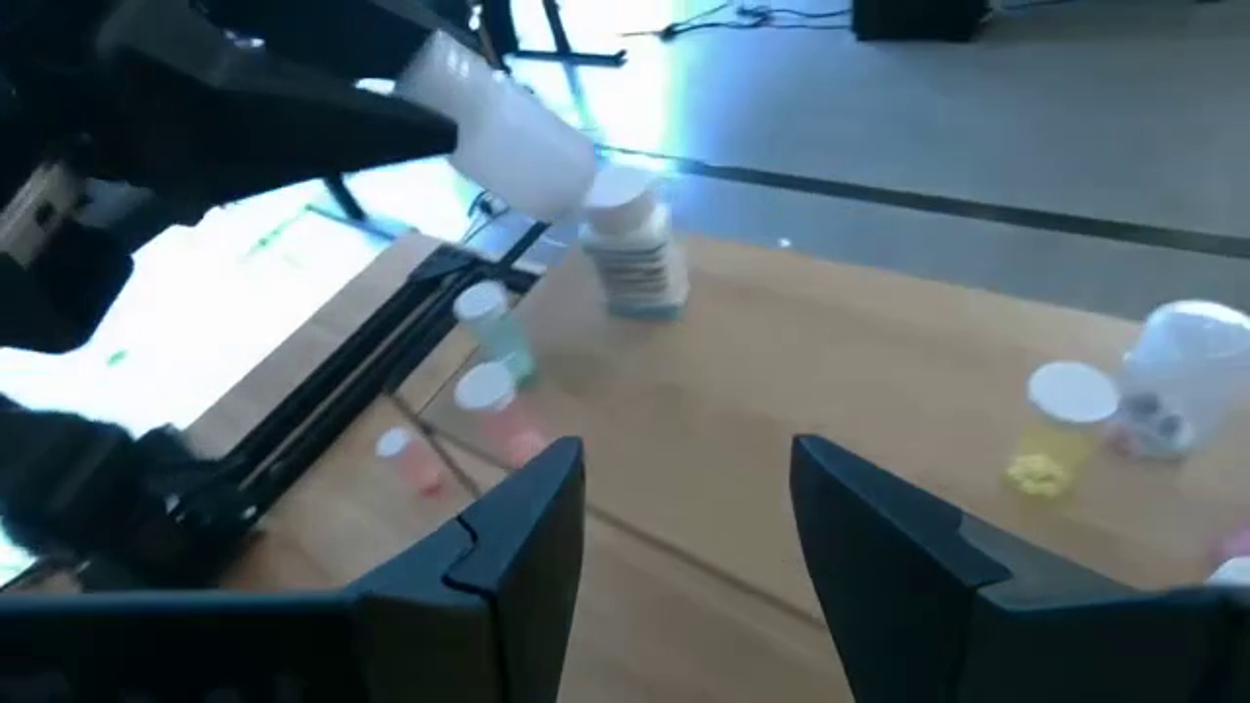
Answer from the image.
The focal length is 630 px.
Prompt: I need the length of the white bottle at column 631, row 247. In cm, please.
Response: 8.9 centimeters

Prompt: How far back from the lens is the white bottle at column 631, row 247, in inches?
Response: 13.2 inches

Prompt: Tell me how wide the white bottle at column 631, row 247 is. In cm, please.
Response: 4.6 centimeters

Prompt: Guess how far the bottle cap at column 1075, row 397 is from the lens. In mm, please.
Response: 214 millimeters

